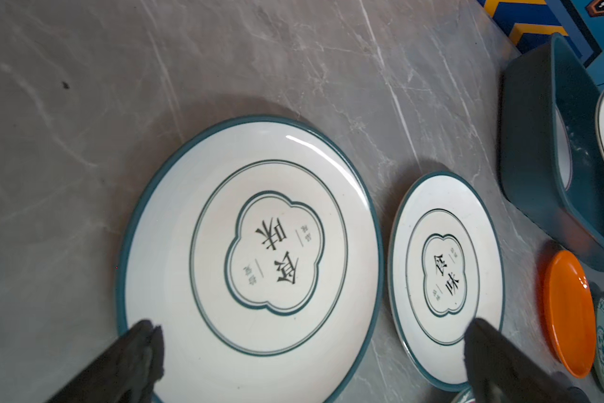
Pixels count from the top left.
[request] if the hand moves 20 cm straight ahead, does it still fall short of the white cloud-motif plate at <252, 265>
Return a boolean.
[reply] False
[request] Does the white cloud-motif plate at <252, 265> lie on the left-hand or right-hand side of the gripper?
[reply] Left.
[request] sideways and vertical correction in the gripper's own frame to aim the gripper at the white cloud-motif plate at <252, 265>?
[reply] Left: 3.7 cm / down: 6.3 cm.
